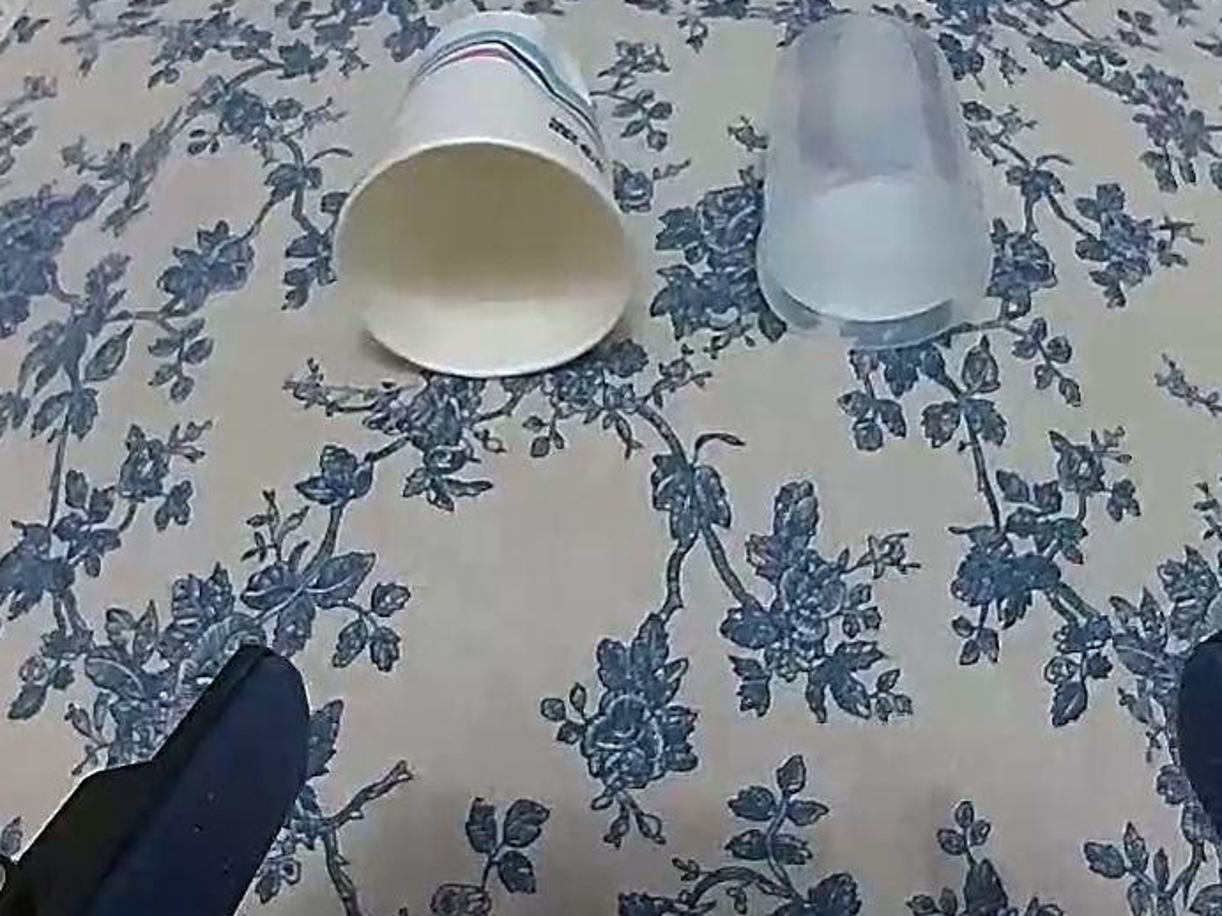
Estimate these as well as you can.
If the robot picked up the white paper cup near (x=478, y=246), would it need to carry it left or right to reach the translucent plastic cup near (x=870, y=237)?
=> right
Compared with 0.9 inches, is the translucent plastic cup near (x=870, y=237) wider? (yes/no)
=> yes
